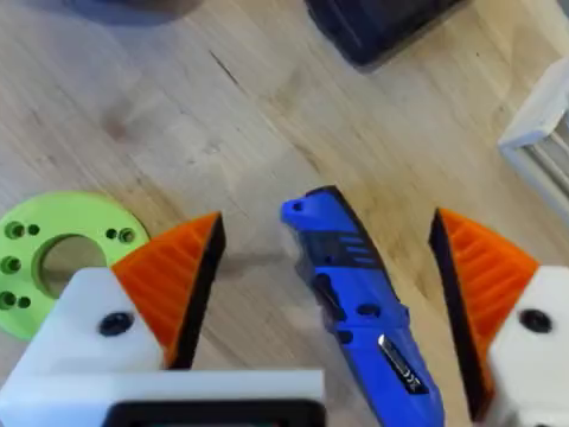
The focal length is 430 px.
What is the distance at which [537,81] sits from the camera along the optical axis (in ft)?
1.29

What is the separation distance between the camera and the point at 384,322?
0.801 feet

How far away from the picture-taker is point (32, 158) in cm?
27.7

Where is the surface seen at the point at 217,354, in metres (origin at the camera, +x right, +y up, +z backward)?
(-0.044, -0.094, -0.296)

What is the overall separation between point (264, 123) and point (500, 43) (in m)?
0.24

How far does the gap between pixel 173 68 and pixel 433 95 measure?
0.691 ft

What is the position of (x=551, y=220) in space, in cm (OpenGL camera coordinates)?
(24.8, -0.6, -38.3)

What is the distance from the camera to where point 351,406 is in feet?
1.04

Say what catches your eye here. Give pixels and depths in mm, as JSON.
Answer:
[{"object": "screwdriver", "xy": [350, 307], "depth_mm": 250}, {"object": "disc", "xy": [49, 261], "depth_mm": 271}]

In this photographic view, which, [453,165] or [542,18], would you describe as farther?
[542,18]

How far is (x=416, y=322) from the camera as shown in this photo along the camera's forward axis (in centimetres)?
33.7

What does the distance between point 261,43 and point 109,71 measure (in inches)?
4.21

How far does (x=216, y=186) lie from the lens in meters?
0.30

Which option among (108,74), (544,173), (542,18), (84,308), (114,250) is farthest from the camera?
(542,18)

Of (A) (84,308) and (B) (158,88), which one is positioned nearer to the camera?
(A) (84,308)

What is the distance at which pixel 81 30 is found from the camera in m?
0.29

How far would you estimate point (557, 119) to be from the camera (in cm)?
32.9

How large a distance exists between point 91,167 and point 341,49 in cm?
20.3
